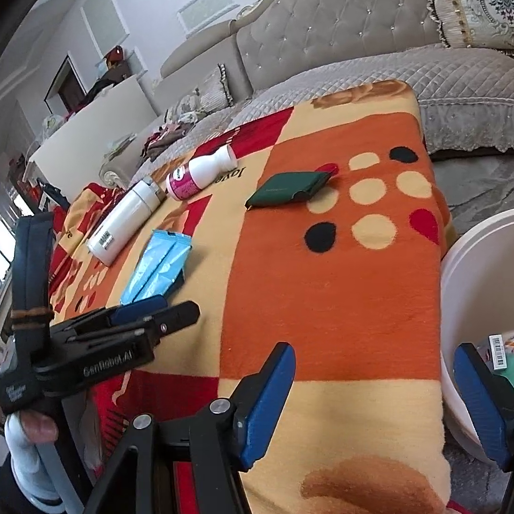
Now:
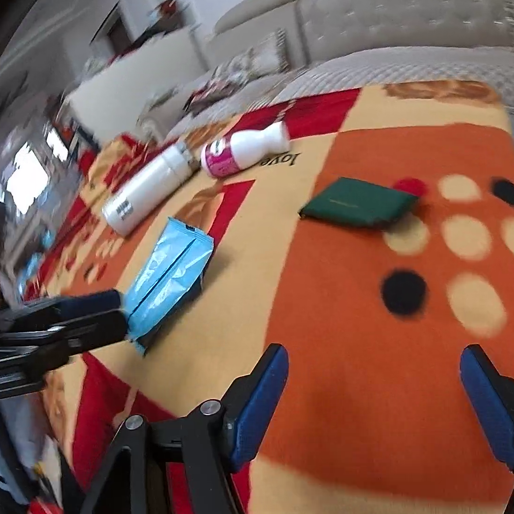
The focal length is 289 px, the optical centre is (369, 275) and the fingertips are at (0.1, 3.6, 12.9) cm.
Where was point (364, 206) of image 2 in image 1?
[291, 187]
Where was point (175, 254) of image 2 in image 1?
[160, 256]
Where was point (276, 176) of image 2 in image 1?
[228, 187]
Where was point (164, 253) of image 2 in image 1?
[151, 258]
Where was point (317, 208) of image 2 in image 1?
[257, 197]
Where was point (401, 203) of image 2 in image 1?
[316, 178]
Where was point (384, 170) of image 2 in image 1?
[308, 162]
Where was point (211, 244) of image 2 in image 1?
[189, 241]
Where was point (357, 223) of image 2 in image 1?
[286, 200]
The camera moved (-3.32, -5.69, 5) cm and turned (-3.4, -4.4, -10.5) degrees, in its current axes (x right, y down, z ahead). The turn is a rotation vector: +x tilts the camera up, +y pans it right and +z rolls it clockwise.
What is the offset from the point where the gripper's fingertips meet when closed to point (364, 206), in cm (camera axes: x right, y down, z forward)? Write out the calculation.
Same point in image 1: (291, 187)
Lens distortion: too large to triangulate
Depth ≈ 19.8 cm
Right of the camera = (x − centre x) × depth ÷ focal length = (364 − 369) × 19.8 ÷ 289 = -0.3 cm
Down from the camera = (y − centre y) × depth ÷ focal length = (206 − 275) × 19.8 ÷ 289 = -4.7 cm
Offset = (right, down, depth) − fingertips = (-0.3, -4.7, 19.8) − (0.1, 3.6, 12.9) = (-0.4, -8.3, 6.9) cm
Between the fingers? no
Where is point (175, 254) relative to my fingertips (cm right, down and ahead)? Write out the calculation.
Same point in image 1: (160, 256)
Lens distortion: too large to triangulate
Depth ≈ 20.5 cm
Right of the camera ≈ -16.5 cm
Down from the camera ≈ -1.7 cm
Offset = (right, down, depth) − fingertips = (-16.5, -1.7, 20.5) − (0.1, 3.6, 12.9) = (-16.6, -5.3, 7.6) cm
Between the fingers? no
